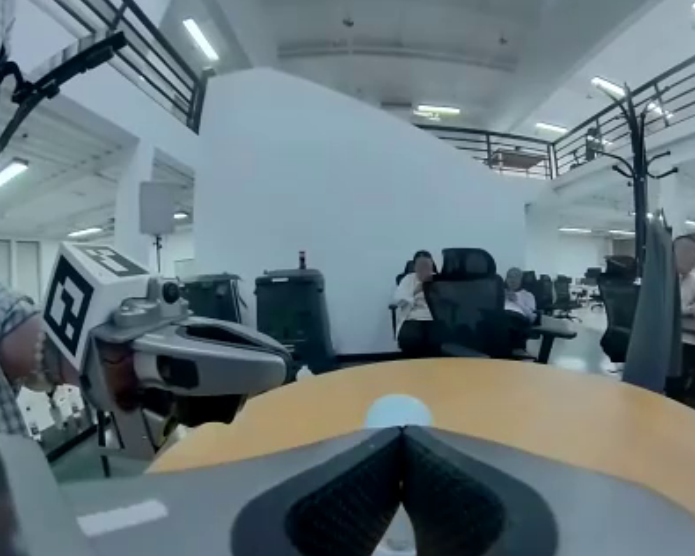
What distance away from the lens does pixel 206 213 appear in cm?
263.2

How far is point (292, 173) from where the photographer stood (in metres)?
2.60

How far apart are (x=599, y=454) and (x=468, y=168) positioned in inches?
114.35

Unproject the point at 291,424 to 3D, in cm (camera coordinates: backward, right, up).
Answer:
(-46.0, -11.4, -27.0)

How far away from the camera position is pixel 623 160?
1.899 feet

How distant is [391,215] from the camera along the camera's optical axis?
8.485ft

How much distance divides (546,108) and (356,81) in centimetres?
416.5

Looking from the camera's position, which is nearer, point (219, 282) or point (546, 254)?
point (219, 282)

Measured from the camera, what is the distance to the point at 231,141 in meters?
2.62

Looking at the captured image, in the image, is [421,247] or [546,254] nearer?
[421,247]

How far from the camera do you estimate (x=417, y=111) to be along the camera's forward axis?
5578mm

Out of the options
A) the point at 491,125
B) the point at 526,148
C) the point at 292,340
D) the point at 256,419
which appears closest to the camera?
the point at 256,419

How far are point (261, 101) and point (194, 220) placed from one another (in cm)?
141.2

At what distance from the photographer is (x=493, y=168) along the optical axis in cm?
383.3

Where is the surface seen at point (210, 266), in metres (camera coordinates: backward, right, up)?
(-2.629, -1.378, 0.123)

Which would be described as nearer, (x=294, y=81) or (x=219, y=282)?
(x=219, y=282)

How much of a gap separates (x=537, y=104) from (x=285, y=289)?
5.71 m

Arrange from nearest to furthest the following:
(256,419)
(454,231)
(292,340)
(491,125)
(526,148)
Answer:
(256,419)
(292,340)
(454,231)
(526,148)
(491,125)

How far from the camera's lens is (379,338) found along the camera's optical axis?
103.08 inches

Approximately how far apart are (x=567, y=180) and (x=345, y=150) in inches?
132.66

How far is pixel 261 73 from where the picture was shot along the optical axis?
2.59m

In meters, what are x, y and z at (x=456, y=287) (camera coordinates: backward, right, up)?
(-1.210, 0.527, -0.043)

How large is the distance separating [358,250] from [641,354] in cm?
232.9
